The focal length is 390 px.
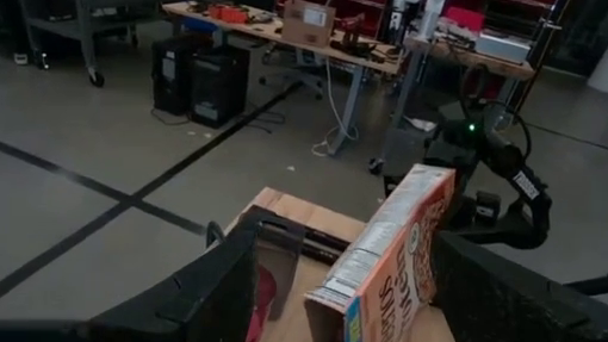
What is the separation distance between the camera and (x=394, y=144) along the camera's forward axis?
3112mm

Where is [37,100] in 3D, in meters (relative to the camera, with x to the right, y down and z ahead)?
(-2.100, -0.553, 3.110)

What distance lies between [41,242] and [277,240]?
165.7 cm

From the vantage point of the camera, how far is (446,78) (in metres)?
3.290

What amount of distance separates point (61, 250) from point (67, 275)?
181 millimetres

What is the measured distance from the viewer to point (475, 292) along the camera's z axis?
0.081 m

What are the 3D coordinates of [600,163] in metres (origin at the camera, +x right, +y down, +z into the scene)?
(3.161, -0.077, 3.973)

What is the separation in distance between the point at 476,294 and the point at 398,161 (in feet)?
10.143

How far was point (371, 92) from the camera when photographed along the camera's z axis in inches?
178.60

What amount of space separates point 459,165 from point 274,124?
3.004 metres

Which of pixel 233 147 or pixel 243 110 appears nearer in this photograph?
pixel 233 147

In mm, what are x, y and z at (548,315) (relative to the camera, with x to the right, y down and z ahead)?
(40, 23, 60)

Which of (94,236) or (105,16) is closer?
(94,236)

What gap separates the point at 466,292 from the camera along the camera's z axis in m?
0.085

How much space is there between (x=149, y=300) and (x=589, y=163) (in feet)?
16.097

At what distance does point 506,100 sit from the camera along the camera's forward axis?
2408 millimetres

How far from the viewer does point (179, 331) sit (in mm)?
57

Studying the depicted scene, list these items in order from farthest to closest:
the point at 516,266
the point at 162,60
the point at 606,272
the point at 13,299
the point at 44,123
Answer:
the point at 162,60
the point at 44,123
the point at 606,272
the point at 13,299
the point at 516,266

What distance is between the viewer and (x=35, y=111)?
2.966 m

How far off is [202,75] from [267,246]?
2574 mm

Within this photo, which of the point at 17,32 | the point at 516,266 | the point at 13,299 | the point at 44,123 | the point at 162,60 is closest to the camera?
the point at 516,266

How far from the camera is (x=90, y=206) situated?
2190mm
